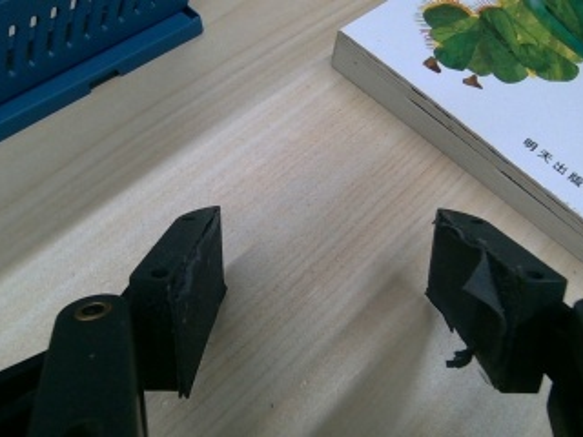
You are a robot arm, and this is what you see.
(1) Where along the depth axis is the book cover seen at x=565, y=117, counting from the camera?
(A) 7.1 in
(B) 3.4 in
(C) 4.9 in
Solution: C
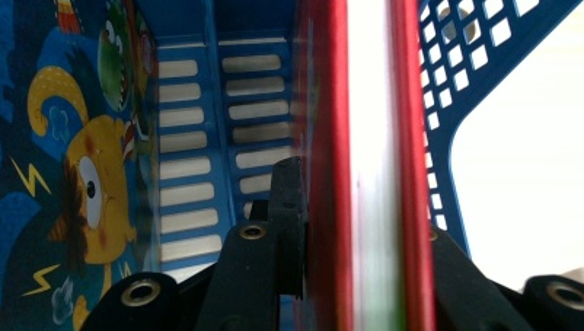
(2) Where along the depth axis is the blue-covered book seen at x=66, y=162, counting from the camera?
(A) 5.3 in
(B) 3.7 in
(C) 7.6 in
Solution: A
